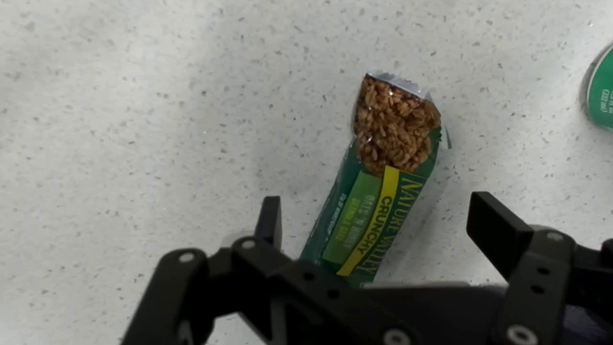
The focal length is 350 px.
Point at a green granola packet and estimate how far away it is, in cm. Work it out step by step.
Location: (386, 169)
Edge pixels: (339, 168), (417, 196)
Apparent span = sqrt((417 - 339)^2 + (196 - 168)^2) = 83 px
Actual span: about 4.2 cm
Distance = focal length * actual span / apparent span = 350 * 4.2 / 83 = 17.7 cm
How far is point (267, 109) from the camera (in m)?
0.17
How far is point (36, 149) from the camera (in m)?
0.17
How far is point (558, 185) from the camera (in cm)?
21.5
